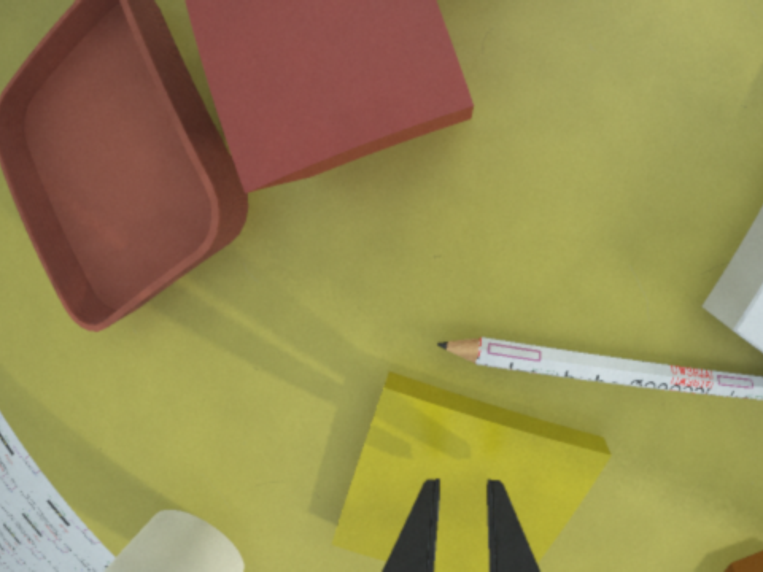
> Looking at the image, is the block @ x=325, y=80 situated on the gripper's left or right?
left
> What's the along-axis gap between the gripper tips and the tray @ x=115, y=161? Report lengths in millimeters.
approx. 17 millimeters
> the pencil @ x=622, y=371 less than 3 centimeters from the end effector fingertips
no
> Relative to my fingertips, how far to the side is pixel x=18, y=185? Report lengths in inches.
5.8 inches left
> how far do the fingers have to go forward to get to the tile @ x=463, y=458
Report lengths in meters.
approx. 0.009 meters
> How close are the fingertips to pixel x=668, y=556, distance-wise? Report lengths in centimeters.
approx. 10.9 centimeters
